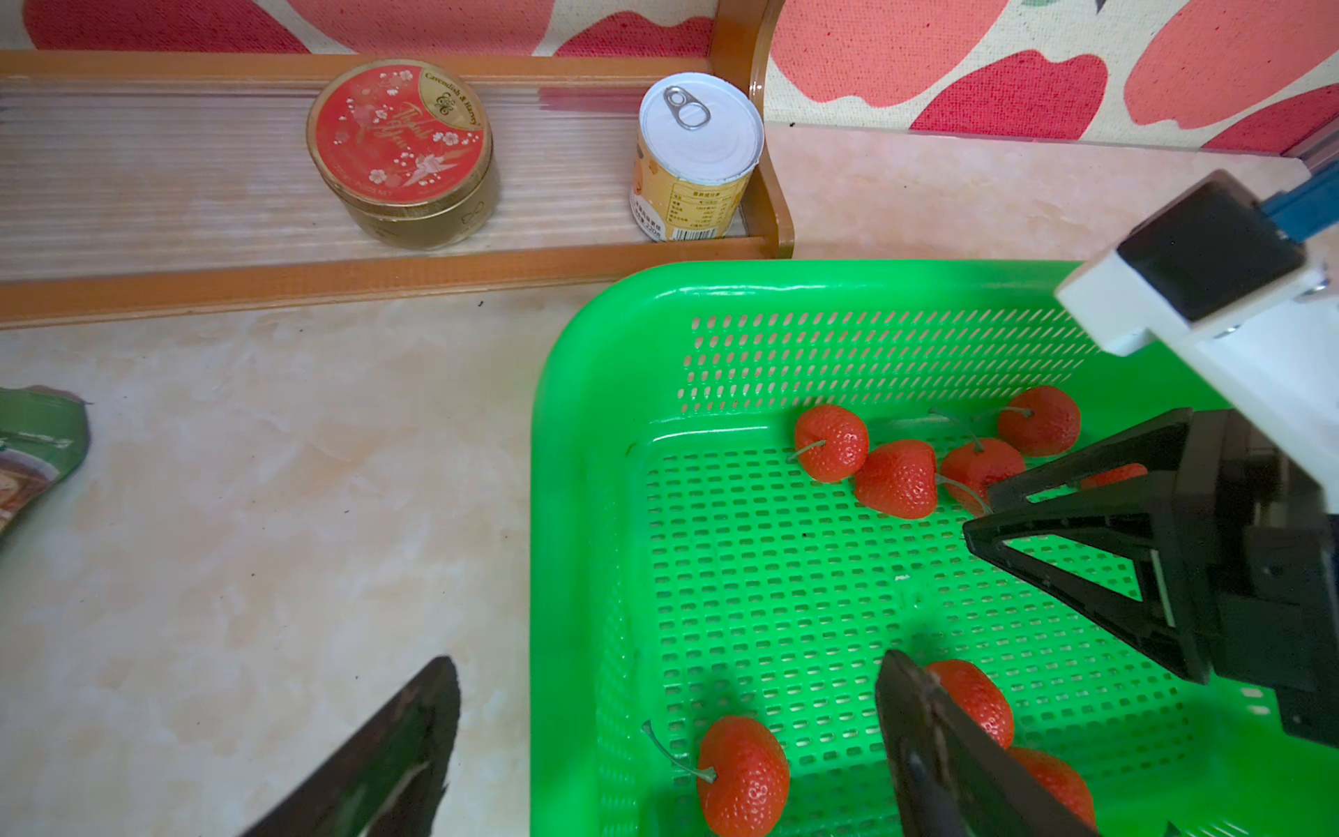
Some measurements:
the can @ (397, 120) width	0.09m
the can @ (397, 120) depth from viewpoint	0.27m
